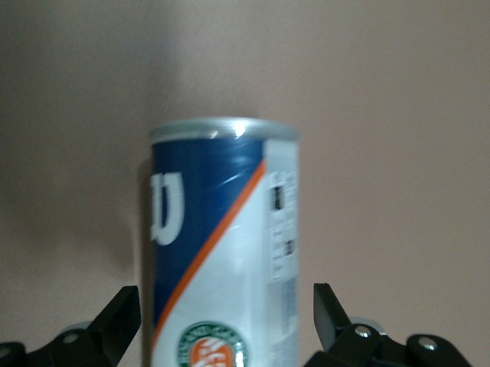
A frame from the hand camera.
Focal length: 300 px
**According to the camera on the gripper, do we move up or down to point at the can near (223,244)?**
Move the hand up.

